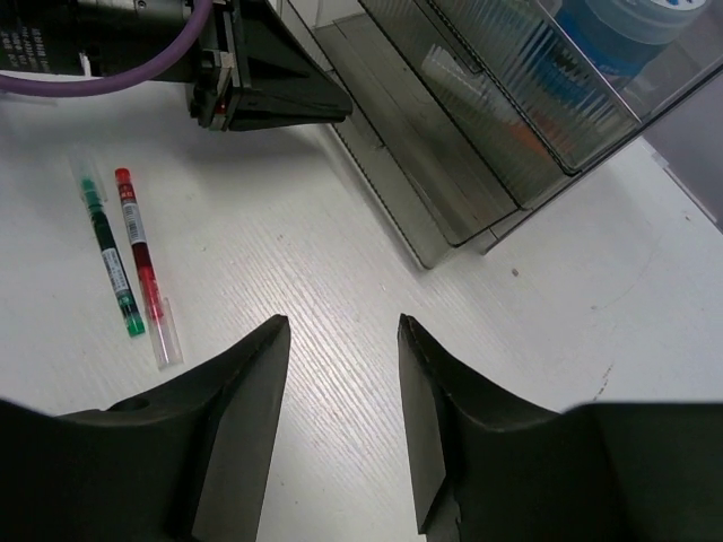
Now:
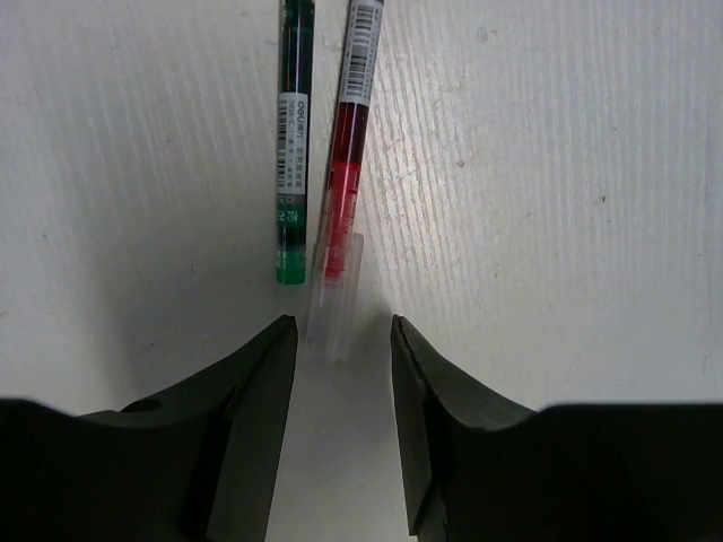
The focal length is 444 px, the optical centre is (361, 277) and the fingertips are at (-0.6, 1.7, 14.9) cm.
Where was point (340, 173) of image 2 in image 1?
[143, 272]
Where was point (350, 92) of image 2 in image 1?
[134, 239]
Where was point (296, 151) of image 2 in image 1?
[117, 272]
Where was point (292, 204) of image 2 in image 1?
[123, 294]
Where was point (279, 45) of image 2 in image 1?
[96, 236]
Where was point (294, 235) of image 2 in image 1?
[130, 308]
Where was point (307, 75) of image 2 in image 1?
[111, 240]
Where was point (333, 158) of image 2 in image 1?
[138, 268]
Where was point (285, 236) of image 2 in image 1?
[126, 311]
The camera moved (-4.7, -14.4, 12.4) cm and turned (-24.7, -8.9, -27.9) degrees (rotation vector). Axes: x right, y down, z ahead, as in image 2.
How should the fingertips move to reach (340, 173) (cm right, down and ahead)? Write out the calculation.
In image 1: (143, 272)
Lens distortion: small
Corrected for the turn = (143, 272) rotated by (24.7, 8.9, 27.9) degrees = (274, -19)
Disparity in y = -19 − 173 = -192 px
Pixels from centre = -19 − 277 = -296 px
Depth = (focal length × move down − pixels from centre × move ahead) ÷ disparity = (444 × (-14.4) − (-296) × 12.4) ÷ (-192) = (-6393.6 − (-3670.4)) ÷ (-192) = -2723.2 ÷ (-192) = 14.2 cm
Right of the camera = (x − centre x) × depth ÷ focal length = (340 − 361) × 14.2 ÷ 444 = -0.7 cm
Down from the camera = (y − centre y) × depth ÷ focal length = (173 − 277) × 14.2 ÷ 444 = -3.3 cm
From the fingertips = (right, down, depth) − fingertips = (-0.7, -3.3, 14.2) − (-0.6, 1.7, 14.9) = (-0.1, -5.0, -0.7) cm
Between the fingers? no
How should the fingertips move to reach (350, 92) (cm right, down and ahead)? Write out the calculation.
In image 1: (134, 239)
Lens distortion: small
Corrected for the turn = (134, 239) rotated by (24.7, 8.9, 27.9) degrees = (278, -64)
Disparity in y = -64 − 92 = -156 px
Pixels from centre = -64 − 277 = -341 px
Depth = (focal length × move down − pixels from centre × move ahead) ÷ disparity = (444 × (-14.4) − (-341) × 12.4) ÷ (-156) = (-6393.6 − (-4228.4)) ÷ (-156) = -2165.2 ÷ (-156) = 13.9 cm
Right of the camera = (x − centre x) × depth ÷ focal length = (350 − 361) × 13.9 ÷ 444 = -0.3 cm
Down from the camera = (y − centre y) × depth ÷ focal length = (92 − 277) × 13.9 ÷ 444 = -5.8 cm
From the fingertips = (right, down, depth) − fingertips = (-0.3, -5.8, 13.9) − (-0.6, 1.7, 14.9) = (0.3, -7.5, -1.0) cm
Between the fingers? no
